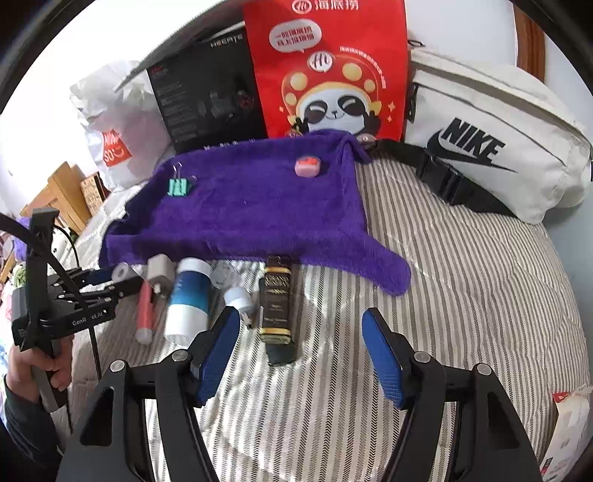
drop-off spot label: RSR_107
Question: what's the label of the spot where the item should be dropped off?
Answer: RSR_107

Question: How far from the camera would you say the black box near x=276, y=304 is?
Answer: 17.2cm

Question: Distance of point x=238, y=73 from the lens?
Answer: 27.3cm

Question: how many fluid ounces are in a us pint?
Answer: 16 fluid ounces

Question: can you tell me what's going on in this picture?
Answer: a robot gripper with blue-tipped fingers faces a striped fabric surface holding a purple towel, small bottles and other little items, with bags and a black box behind them and a person's hand holding another device at the left.

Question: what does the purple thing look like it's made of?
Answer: it looks like soft, fuzzy towel fabric.

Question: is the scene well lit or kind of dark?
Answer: it's well lit, with the upper left looking very bright.

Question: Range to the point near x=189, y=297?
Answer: 17.1cm

